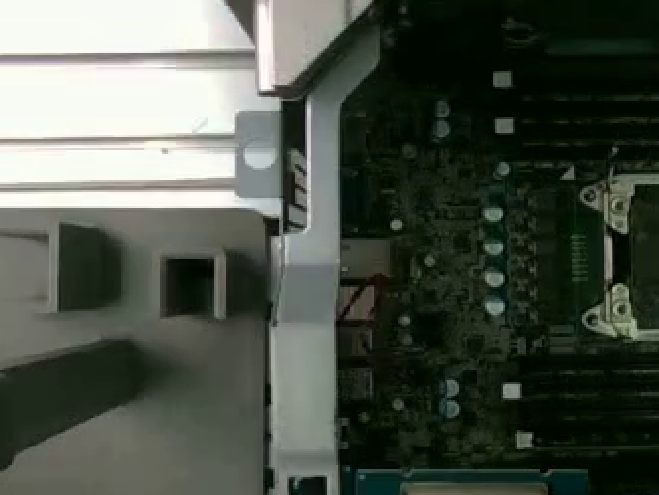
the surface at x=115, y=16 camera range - 0.389 m
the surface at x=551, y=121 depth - 0.349 m
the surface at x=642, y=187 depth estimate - 0.343 m
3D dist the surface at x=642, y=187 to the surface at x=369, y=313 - 0.137 m
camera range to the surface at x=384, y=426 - 0.353 m
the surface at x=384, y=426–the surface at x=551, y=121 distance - 0.157 m
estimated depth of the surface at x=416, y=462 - 0.351 m
